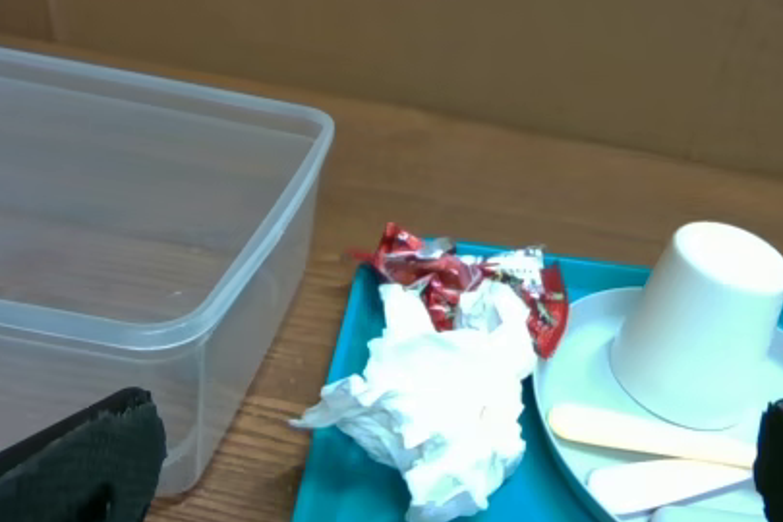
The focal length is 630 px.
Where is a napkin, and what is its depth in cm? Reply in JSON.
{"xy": [428, 408], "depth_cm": 24.3}
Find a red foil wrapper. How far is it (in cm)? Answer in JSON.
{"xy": [418, 263], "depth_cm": 34.4}
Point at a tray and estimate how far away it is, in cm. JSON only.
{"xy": [350, 495], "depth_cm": 25.6}
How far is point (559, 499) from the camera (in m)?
0.269
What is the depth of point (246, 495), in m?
0.254
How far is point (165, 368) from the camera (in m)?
0.196
